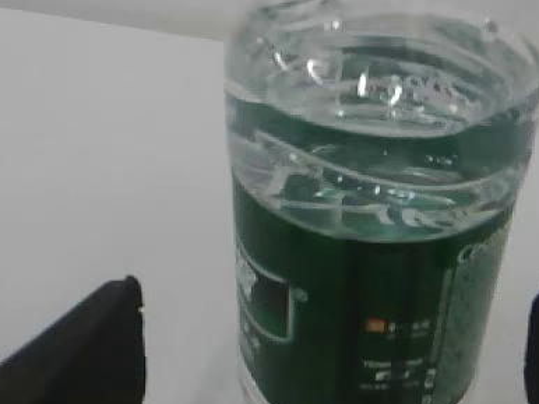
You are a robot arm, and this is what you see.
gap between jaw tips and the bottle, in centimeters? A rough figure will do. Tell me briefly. Measured from the fingertips, the bottle is 3 centimetres away.
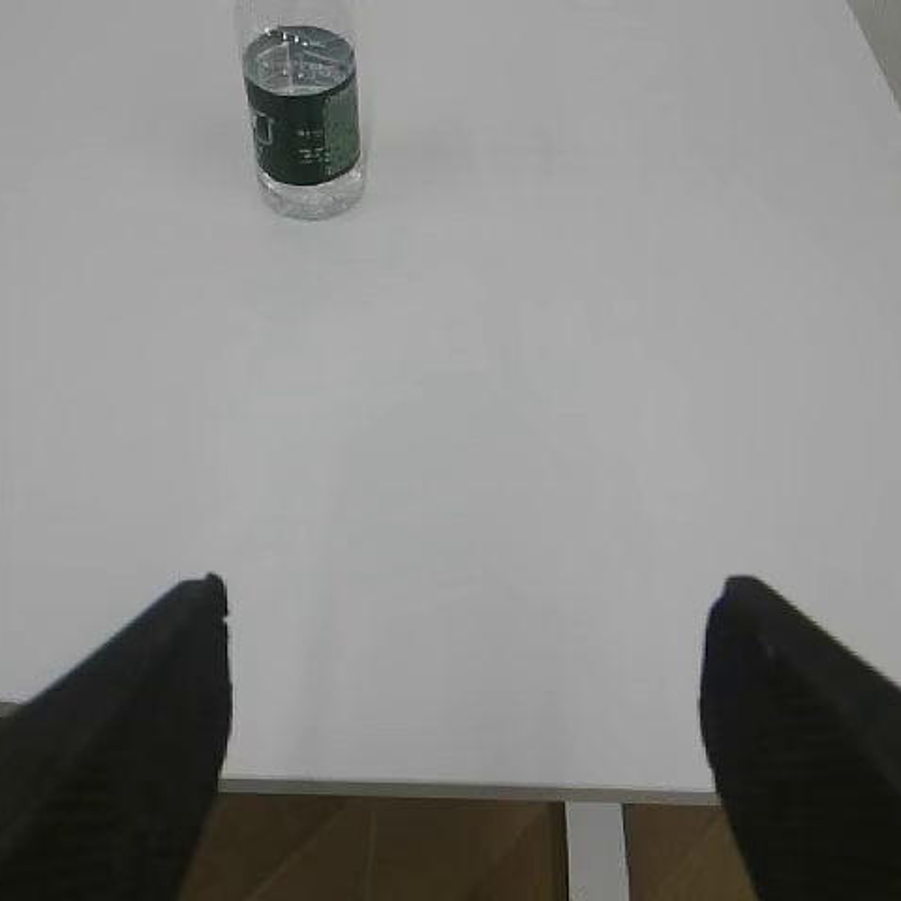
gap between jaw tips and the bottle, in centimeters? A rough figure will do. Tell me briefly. Measured from the fingertips, the bottle is 39 centimetres away.
